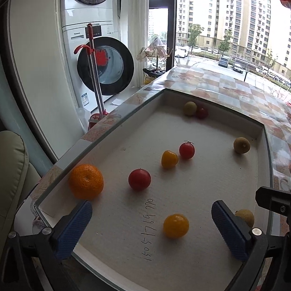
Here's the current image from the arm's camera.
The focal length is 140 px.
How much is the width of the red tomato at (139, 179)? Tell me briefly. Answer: 2.4 cm or so.
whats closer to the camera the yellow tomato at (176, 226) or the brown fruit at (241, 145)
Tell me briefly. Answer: The yellow tomato, I think.
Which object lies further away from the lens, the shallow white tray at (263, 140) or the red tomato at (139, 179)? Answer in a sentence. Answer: The shallow white tray is the more distant one.
